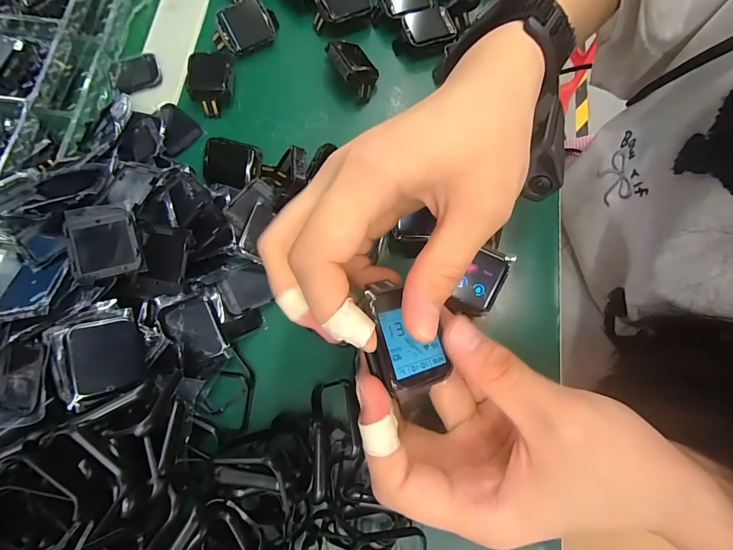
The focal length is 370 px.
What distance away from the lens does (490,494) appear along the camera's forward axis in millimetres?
135

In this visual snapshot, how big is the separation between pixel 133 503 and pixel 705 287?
0.304 meters

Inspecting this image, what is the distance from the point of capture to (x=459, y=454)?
158 mm

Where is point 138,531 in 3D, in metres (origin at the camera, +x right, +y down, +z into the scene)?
(-0.103, 0.115, 0.167)

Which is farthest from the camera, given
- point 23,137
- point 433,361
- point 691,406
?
point 23,137

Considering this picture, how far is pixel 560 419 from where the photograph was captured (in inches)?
5.17

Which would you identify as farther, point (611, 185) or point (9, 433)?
point (611, 185)

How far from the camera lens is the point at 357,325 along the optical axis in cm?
13.2

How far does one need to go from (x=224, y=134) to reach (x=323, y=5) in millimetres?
133

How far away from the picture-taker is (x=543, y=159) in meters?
0.189

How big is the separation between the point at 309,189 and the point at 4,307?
0.565ft

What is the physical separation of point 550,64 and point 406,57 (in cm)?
17.5

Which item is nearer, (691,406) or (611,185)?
(691,406)

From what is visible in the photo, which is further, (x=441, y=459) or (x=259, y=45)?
(x=259, y=45)

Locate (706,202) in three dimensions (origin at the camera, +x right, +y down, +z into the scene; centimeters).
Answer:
(17.9, -3.8, 19.5)

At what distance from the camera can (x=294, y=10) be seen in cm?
31.5

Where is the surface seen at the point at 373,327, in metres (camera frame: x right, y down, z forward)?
(0.003, 0.019, 0.137)

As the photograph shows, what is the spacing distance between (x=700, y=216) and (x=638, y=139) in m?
0.094

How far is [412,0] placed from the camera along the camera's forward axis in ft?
0.989

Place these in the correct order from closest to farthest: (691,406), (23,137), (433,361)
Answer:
(433,361) → (691,406) → (23,137)

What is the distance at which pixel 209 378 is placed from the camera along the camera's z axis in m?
0.223

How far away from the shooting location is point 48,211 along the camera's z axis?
0.697 ft
